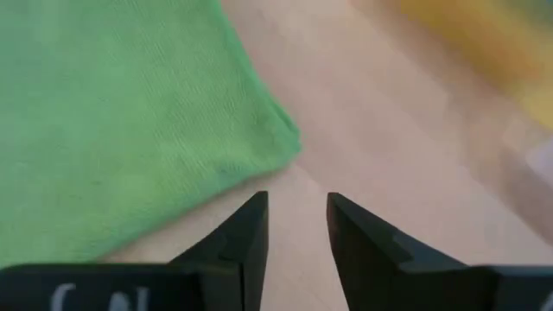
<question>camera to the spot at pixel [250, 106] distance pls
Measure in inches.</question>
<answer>7.1 in</answer>
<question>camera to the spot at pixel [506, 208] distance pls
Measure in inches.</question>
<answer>7.8 in</answer>
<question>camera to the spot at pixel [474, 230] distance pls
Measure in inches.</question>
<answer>7.3 in</answer>
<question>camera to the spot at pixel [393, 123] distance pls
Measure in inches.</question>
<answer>8.0 in</answer>
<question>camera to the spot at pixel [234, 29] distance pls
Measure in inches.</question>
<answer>7.9 in</answer>
